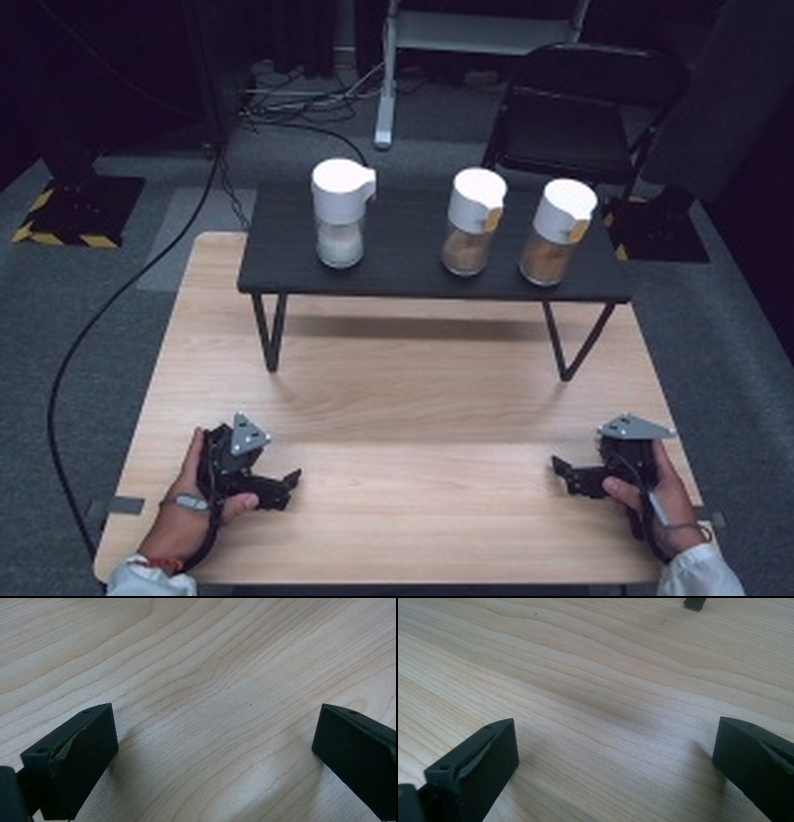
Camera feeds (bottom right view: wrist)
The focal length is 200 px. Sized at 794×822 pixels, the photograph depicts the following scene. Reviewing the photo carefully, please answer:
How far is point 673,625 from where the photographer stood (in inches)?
7.11

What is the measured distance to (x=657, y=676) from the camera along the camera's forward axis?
0.154 meters

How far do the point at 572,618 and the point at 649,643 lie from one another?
74 millimetres

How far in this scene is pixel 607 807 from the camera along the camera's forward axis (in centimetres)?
11.1

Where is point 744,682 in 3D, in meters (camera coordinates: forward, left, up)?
(0.151, -0.112, 0.021)

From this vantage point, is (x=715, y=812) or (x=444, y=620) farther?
(x=444, y=620)

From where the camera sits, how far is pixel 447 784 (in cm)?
5.5

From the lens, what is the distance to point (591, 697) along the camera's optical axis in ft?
0.475

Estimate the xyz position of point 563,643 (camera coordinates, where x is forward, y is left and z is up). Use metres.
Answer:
(0.170, 0.027, 0.056)

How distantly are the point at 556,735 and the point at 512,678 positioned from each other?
59 mm

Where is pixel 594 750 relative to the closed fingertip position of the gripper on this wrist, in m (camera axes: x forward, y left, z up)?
(0.014, 0.009, -0.019)

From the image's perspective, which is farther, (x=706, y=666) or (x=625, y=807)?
(x=706, y=666)

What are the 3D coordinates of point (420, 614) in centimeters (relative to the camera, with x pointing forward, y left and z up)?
(18.8, 16.3, 8.9)

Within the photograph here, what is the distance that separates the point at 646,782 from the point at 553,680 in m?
0.094

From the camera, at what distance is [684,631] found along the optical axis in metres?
0.177

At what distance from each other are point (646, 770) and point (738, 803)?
4.7cm

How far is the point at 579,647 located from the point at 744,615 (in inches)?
6.18

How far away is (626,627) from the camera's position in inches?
7.05

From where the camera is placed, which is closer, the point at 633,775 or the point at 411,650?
the point at 633,775

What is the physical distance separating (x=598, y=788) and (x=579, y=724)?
42 mm

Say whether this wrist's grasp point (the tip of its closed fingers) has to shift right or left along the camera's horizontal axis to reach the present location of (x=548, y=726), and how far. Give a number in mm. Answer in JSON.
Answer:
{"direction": "left", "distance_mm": 40}

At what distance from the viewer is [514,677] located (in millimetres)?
153

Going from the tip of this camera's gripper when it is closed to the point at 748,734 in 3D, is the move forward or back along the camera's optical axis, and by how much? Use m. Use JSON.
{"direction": "back", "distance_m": 0.039}

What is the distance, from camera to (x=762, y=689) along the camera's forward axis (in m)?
0.149

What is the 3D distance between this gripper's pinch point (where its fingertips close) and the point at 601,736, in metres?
0.022
